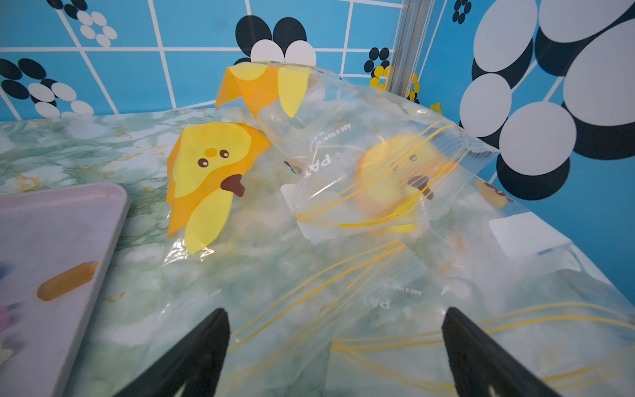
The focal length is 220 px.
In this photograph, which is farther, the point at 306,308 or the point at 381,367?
the point at 306,308

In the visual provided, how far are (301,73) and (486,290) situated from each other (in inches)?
8.73

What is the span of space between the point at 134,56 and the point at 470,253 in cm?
47.9

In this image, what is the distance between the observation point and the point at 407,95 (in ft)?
1.571

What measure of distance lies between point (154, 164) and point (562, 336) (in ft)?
1.357

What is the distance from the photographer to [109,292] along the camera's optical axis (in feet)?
0.532

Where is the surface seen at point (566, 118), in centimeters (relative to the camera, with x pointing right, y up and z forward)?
(25.0, 7.4, 23.3)

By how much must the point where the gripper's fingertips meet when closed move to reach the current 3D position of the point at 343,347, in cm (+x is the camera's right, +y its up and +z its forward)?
(0.9, -4.7, 5.7)

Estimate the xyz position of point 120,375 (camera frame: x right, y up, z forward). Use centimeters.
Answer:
(-12.5, -10.0, 13.2)

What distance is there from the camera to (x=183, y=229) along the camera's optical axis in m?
0.165

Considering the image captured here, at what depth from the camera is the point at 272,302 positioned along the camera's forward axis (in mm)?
167

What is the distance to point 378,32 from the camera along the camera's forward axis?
0.416 meters

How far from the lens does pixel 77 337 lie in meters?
0.134

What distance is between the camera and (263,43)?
36.7cm

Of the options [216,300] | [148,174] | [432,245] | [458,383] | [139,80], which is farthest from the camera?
[139,80]

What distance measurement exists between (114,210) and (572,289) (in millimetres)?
420

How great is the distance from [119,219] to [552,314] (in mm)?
371

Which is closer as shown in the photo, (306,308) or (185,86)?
(306,308)

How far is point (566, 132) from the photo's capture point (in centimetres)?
23.6

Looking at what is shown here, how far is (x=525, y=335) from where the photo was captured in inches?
6.62

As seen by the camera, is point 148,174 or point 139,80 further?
point 139,80

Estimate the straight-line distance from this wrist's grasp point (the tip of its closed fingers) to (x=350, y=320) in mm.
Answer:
79

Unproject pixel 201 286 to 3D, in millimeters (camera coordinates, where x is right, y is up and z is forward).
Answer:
(-98, -66, 170)

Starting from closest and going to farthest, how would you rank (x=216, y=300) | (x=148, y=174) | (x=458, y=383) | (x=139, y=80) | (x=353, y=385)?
(x=458, y=383)
(x=353, y=385)
(x=216, y=300)
(x=148, y=174)
(x=139, y=80)

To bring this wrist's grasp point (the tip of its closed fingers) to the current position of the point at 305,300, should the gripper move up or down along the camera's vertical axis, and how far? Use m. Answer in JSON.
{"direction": "down", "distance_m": 0.026}

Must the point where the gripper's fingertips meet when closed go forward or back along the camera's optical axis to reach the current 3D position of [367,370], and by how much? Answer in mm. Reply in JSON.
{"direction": "forward", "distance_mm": 49}

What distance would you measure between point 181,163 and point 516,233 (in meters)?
0.259
